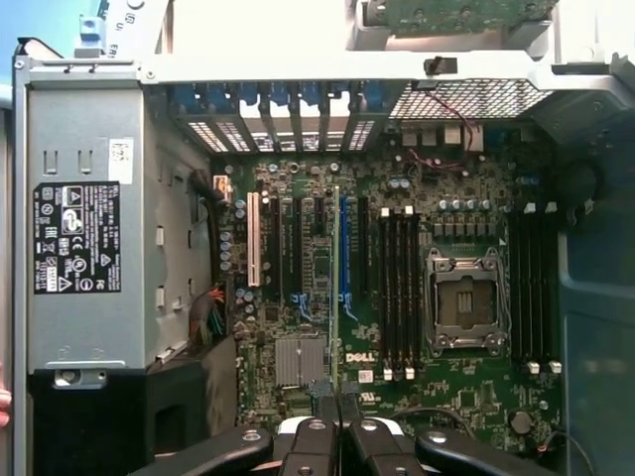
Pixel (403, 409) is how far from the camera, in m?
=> Approximately 0.366 m.
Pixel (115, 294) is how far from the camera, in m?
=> Approximately 0.222 m.
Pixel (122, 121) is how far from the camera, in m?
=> Approximately 0.225 m.
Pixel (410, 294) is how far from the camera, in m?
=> Approximately 0.367 m.
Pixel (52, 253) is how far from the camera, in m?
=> Approximately 0.221 m.
